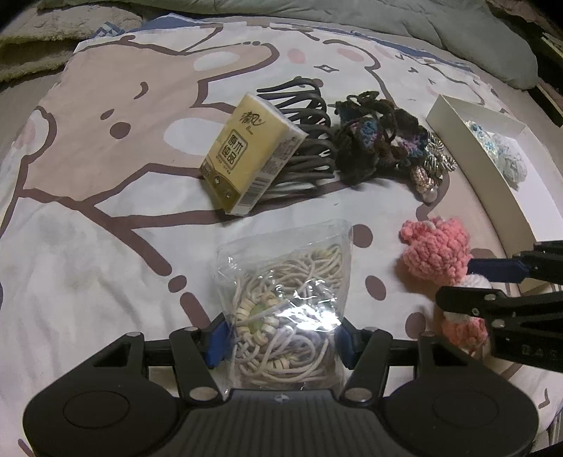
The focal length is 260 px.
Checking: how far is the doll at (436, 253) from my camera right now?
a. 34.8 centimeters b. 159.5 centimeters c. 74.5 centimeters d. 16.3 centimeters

d.

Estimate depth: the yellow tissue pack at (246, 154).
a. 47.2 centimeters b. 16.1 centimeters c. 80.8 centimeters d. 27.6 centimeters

b.

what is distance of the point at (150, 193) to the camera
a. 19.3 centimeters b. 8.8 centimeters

a.

